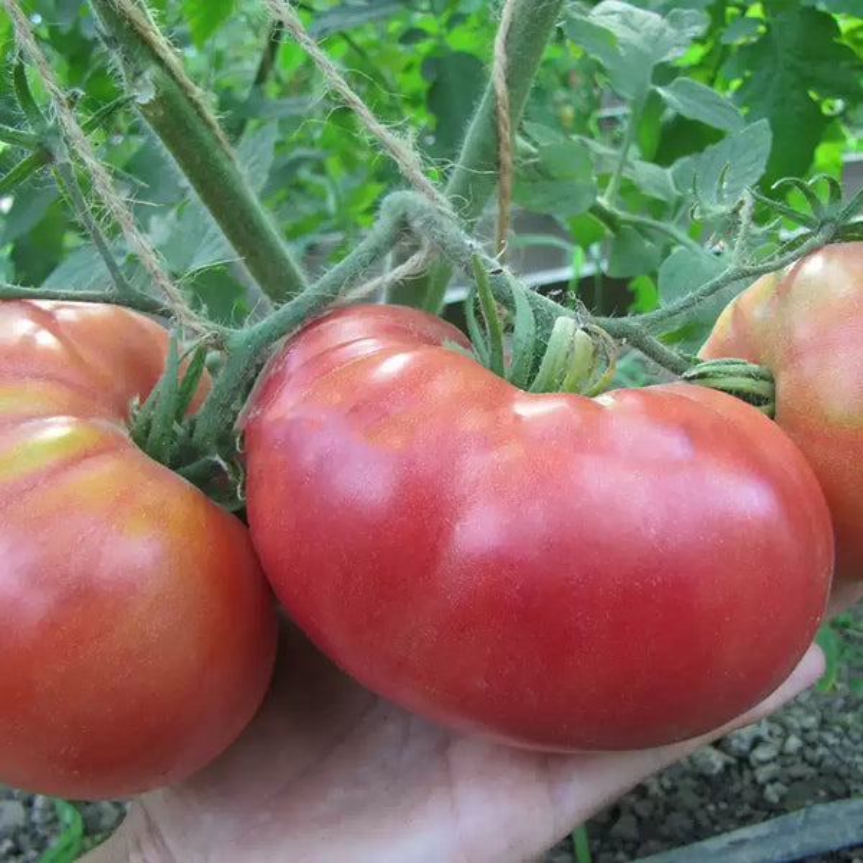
Along the camera's viewing axis, the green calyx at <179, 432> is 14 inches out.
Seen from the camera, of the hairy vine stem at <734, 276> and the ripe pink tomato at <530, 538> the further one is the hairy vine stem.
The point at <813, 29> and the point at <478, 419> differ in depth, and the closer of them is the point at <478, 419>.
The estimated distance from the green calyx at <179, 432> to the hairy vine stem at <734, 276> is 5 inches.
The distance from the point at <813, 29> to the point at <354, 436> is 12 inches.
The point at <46, 341> is at a depth of 14 inches.
Looking through the camera, the point at <354, 436> is about 12 inches away.
